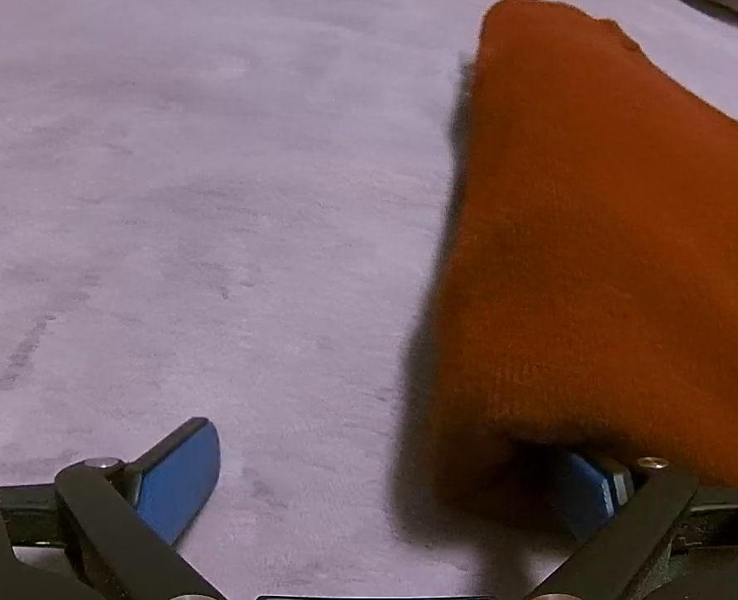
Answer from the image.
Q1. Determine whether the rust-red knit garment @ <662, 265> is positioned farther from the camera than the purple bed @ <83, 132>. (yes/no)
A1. no

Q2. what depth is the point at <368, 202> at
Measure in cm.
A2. about 23cm

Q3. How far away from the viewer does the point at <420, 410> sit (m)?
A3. about 0.18m

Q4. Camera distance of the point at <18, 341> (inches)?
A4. about 7in

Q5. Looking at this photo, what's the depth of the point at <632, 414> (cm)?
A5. about 13cm

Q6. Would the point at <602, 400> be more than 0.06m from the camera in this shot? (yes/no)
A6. yes

